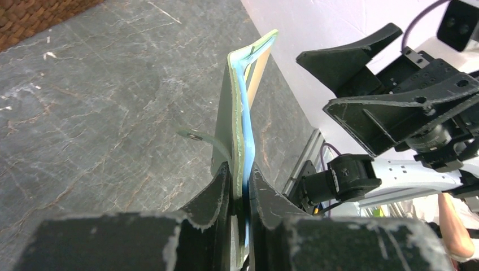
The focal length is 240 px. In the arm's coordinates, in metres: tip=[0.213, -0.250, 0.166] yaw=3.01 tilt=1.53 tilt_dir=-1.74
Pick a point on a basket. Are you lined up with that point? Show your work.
Basket: pixel (29, 16)
Where the gripper would land if lowered vertically: (123, 221)
Error right in the picture ≈ -0.141 m
Error up in the picture ≈ 0.131 m
Picture right, in the arm's axes = (cos(yaw), sin(yaw)) = (cos(3.01), sin(3.01)) = (-0.991, 0.131)
Picture up, in the arm's axes = (-sin(yaw), cos(yaw)) = (-0.131, -0.991)
Move = error right · picture right + error up · picture up = -0.141 · (-0.991, 0.131) + 0.131 · (-0.131, -0.991) = (0.123, -0.148) m
Goal = tip + move = (0.213, -0.250) + (0.123, -0.148) = (0.336, -0.398) m
Length of the move = √(0.123² + (-0.148)²) = 0.192 m
Lined up (within 0.02 m)? 0.192 ≥ 0.02, so no
